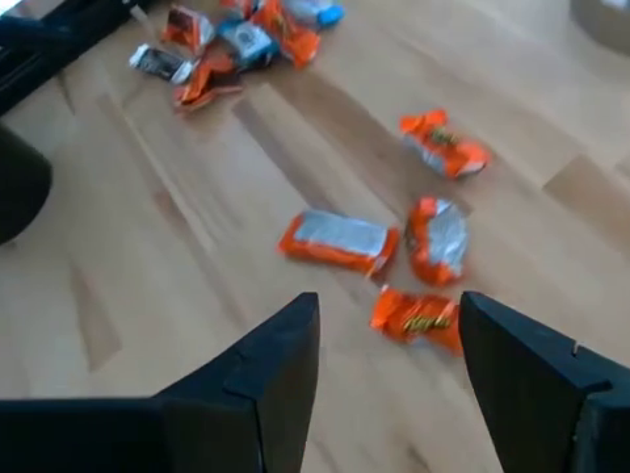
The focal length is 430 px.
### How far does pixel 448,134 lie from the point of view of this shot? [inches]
Close to 11.7 inches.

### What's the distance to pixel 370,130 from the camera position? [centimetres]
The camera is 34.6 centimetres from pixel 370,130.

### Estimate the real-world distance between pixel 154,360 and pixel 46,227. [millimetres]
Just about 192 millimetres.

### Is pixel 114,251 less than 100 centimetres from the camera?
yes

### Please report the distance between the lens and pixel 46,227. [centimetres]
The depth is 42.7 centimetres.

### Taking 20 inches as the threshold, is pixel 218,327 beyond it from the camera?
no

